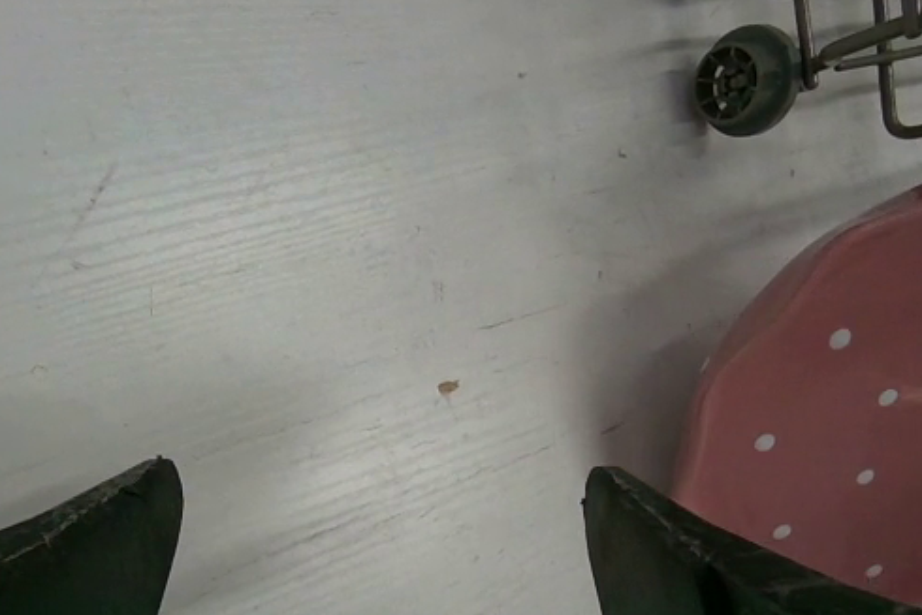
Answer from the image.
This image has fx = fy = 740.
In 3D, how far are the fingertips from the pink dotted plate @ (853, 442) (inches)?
6.9
